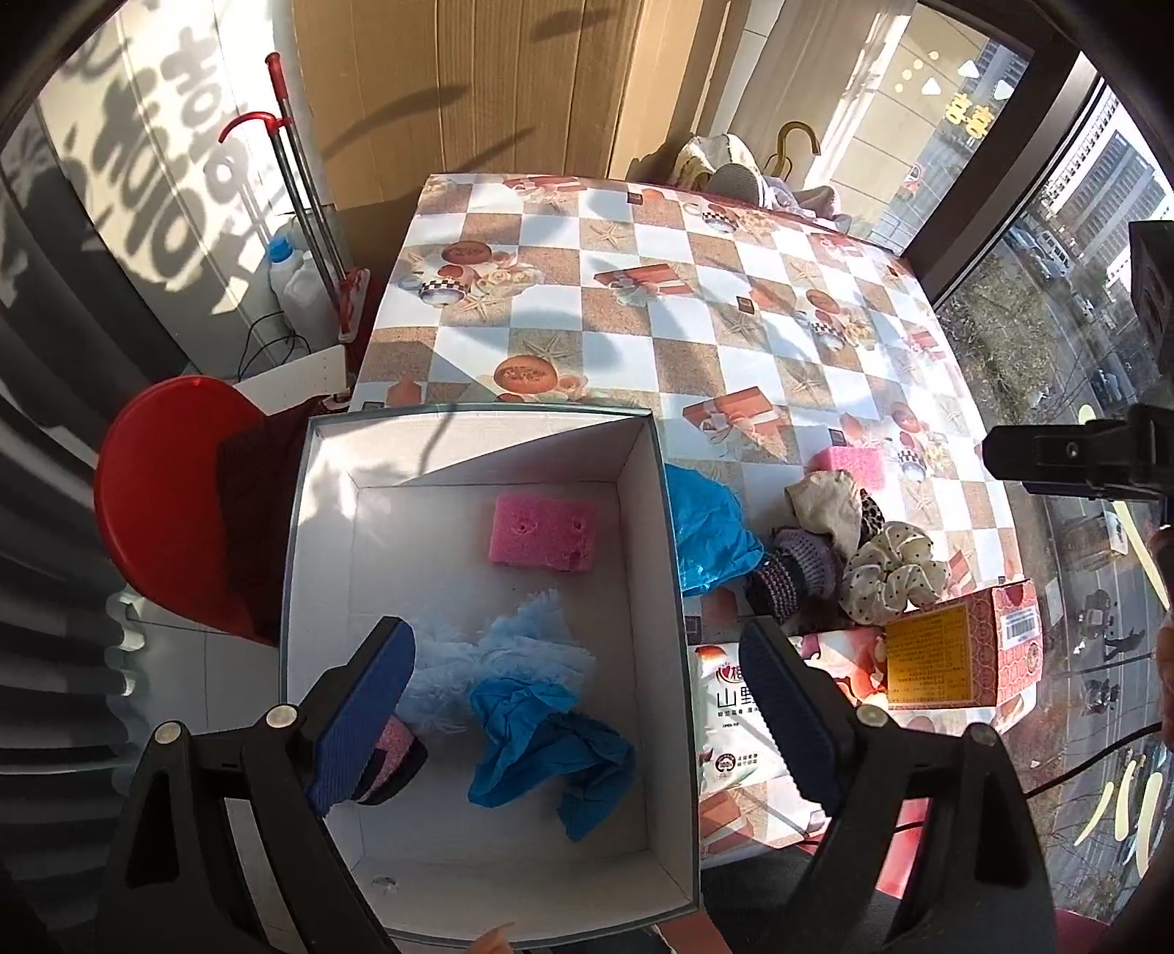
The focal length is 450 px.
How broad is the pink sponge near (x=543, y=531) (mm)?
69 millimetres

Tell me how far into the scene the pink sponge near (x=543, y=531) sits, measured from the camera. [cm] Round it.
30 centimetres

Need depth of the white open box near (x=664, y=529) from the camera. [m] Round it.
0.24 metres

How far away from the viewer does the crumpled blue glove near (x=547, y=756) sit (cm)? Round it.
24 centimetres

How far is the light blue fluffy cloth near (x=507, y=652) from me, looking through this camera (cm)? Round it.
25 centimetres

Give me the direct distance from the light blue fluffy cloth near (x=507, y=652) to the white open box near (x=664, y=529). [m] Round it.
0.12 metres

